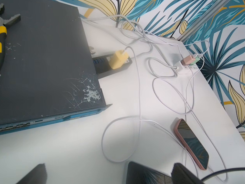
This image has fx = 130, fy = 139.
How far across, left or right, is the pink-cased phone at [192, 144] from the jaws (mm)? About 275mm right.
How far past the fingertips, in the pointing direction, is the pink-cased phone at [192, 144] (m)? It's 0.253m.
